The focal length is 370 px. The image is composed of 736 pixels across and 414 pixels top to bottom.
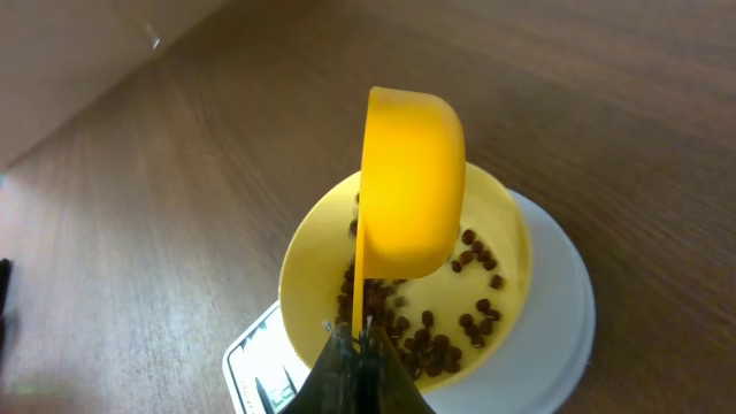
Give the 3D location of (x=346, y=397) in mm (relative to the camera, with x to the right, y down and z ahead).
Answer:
(-3, 34, 66)

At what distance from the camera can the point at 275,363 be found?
23.8 cm

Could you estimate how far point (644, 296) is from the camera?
198 mm

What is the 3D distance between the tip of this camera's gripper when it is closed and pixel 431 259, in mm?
33

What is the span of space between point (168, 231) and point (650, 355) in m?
0.415

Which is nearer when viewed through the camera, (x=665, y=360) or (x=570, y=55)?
(x=665, y=360)

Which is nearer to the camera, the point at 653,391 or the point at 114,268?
the point at 653,391

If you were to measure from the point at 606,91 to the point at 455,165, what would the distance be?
244 mm

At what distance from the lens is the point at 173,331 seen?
0.315 m

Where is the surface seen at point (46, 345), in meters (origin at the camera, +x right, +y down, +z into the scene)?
(-0.320, 0.140, 0.372)

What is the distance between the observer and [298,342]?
0.558 feet

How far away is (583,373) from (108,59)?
3.005 feet

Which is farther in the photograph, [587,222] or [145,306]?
[145,306]

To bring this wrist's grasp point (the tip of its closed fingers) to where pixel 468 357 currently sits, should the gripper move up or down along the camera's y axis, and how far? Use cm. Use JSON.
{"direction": "down", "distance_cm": 3.5}

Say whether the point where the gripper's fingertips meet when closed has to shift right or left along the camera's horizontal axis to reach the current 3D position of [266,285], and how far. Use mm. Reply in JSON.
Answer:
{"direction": "left", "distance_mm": 80}

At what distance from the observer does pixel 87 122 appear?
0.701 metres

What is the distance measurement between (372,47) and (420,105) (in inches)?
14.57

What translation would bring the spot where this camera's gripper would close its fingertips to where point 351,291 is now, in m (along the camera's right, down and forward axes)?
(-0.008, 0.014, 0.121)

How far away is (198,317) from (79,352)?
0.454 ft

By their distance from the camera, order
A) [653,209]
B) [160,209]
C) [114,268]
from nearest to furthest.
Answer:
[653,209] → [114,268] → [160,209]

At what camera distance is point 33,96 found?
71.1 cm

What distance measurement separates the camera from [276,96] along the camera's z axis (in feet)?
1.557

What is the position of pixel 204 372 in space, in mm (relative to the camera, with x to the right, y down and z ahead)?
(-121, 125, 280)

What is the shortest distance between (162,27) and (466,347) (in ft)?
2.830

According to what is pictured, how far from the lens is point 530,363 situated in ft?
0.548

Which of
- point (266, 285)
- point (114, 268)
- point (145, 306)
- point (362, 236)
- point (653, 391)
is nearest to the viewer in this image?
point (362, 236)

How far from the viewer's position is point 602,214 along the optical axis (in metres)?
0.232
